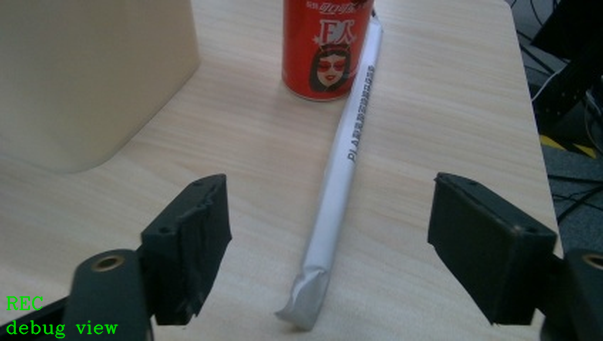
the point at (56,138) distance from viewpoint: 16.1 cm
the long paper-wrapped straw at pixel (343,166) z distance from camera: 17.8 cm
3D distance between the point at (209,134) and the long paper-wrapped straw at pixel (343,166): 9.3 cm
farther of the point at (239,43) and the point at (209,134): the point at (239,43)
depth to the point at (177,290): 6.8 cm
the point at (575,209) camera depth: 96.7 cm
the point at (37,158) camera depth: 17.4 cm
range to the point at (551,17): 113.3 cm
